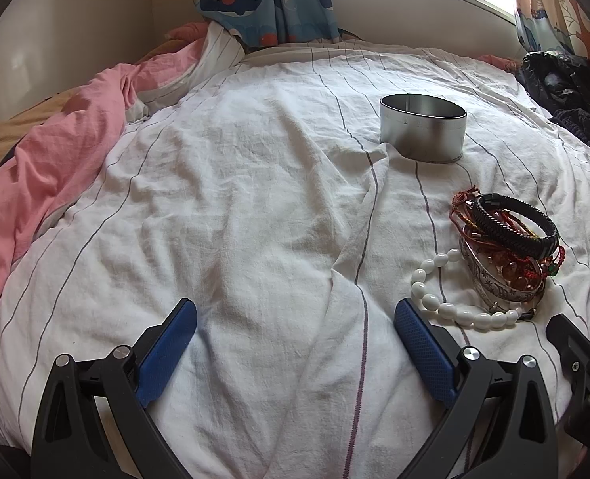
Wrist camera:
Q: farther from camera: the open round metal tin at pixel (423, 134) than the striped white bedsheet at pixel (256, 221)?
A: yes
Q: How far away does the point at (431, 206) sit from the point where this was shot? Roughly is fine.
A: 16 cm
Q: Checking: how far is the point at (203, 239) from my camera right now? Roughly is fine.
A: 14 cm
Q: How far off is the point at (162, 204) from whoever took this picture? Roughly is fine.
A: 17 cm
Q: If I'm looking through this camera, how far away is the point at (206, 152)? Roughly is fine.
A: 22 cm
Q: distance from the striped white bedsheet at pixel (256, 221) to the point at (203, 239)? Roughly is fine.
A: 3 cm
